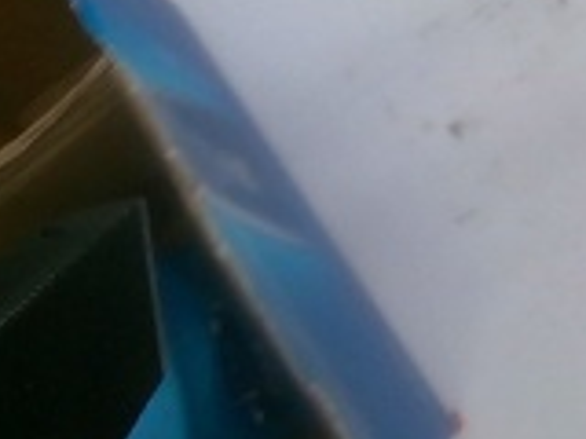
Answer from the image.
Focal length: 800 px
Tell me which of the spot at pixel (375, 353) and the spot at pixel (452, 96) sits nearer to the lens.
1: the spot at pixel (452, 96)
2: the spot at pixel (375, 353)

2

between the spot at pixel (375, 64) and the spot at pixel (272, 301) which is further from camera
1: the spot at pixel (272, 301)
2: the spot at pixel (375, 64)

2

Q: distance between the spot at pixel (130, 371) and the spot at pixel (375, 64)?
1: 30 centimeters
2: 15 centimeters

1

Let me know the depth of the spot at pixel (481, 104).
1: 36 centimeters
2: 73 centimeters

1

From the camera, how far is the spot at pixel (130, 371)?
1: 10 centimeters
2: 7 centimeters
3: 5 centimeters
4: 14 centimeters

1

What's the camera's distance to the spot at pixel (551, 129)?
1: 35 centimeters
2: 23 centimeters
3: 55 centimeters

1

